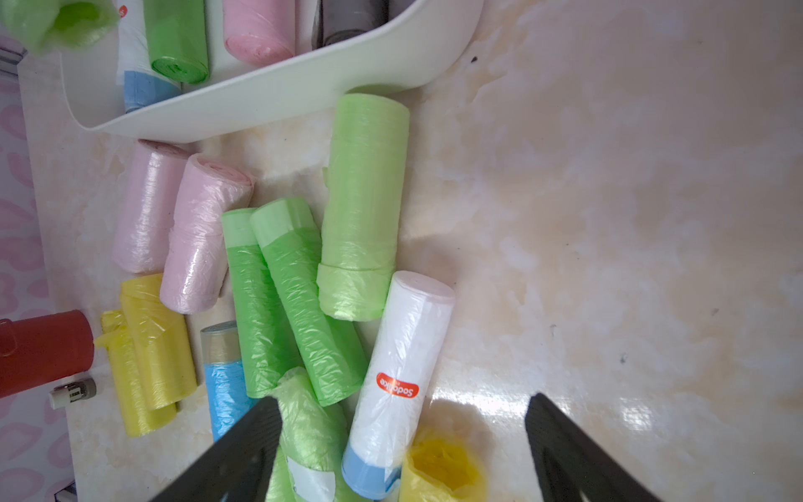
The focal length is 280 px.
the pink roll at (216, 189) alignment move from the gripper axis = left by 15.4 cm; up by 2.6 cm
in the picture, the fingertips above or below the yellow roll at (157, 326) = below
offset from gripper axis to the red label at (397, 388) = left by 0.1 cm; down by 6.6 cm
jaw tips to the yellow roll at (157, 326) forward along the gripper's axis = 16.3 cm
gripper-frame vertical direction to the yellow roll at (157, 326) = down
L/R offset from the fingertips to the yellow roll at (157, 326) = left by 25.1 cm
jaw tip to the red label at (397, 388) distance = 9.1 cm
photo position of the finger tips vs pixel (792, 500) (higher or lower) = higher
